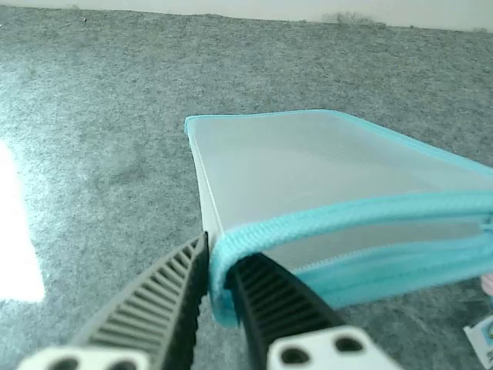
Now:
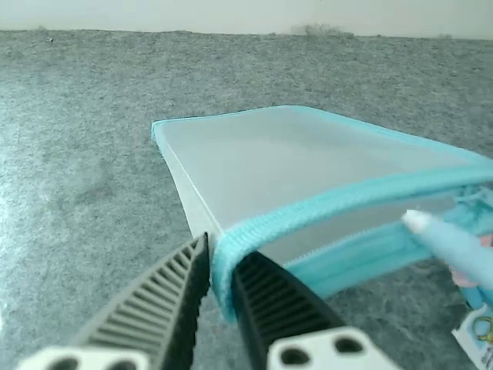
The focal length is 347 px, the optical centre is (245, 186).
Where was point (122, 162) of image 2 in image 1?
[154, 145]
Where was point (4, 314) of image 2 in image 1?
[47, 283]
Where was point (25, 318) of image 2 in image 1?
[66, 288]
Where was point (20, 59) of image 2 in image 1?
[55, 39]
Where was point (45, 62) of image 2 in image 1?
[80, 42]
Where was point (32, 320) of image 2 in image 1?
[72, 290]
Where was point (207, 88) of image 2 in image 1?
[236, 75]
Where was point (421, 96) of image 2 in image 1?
[451, 92]
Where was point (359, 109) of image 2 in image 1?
[387, 102]
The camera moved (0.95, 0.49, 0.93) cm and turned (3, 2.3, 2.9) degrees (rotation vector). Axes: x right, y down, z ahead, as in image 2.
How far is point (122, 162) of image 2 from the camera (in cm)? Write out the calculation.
Same point in image 1: (154, 145)
Lens distortion: small
Corrected for the turn = (154, 145) rotated by (-3, -2.3, -2.9) degrees = (138, 168)
Disparity in x = 138 - 122 = 16 px
Pixels from centre = 138 - 245 = -107 px
Depth = (focal length × move right - pixels from centre × move ahead) / disparity = (347 × 0.95 - (-107) × 0.93) / 16 = (329.65 - (-99.51)) / 16 = 429.16 / 16 = 26.8 cm
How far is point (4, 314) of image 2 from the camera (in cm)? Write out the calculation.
Same point in image 1: (47, 283)
Lens distortion: small
Corrected for the turn = (47, 283) rotated by (-3, -2.3, -2.9) degrees = (30, 316)
Disparity in x = 30 - 4 = 26 px
Pixels from centre = 30 - 245 = -215 px
Depth = (focal length × move right - pixels from centre × move ahead) / disparity = (347 × 0.95 - (-215) × 0.93) / 26 = (329.65 - (-199.95)) / 26 = 529.6 / 26 = 20.4 cm
